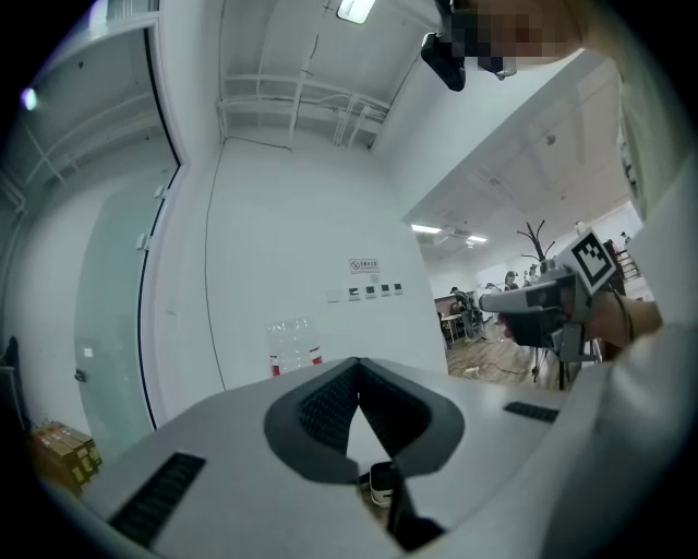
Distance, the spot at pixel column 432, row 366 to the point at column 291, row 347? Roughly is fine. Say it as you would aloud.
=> four feet
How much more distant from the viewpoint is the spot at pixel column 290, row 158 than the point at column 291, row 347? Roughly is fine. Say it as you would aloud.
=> two feet
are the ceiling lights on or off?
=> switched on
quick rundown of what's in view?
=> A black-fingered gripper, a person holding a grey device with a square black-and-white marker, a frosted glass door, cardboard boxes, a clear pack with red labels by a white wall, a row of wall switches and a coat rack.
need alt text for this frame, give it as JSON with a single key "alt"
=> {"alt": "Fisheye view from a gripper in a white-walled indoor space, with a person on the right holding a device with a square marker"}
